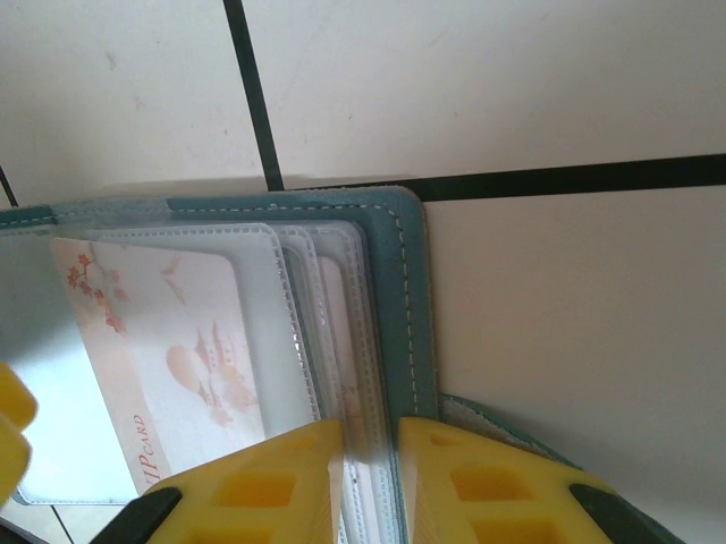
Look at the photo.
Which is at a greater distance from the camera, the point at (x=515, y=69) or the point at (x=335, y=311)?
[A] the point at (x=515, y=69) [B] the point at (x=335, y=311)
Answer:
B
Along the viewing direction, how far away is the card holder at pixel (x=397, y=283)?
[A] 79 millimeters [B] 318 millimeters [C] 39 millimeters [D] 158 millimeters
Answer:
A
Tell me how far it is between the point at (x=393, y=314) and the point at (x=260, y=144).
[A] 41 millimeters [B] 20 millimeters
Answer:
A
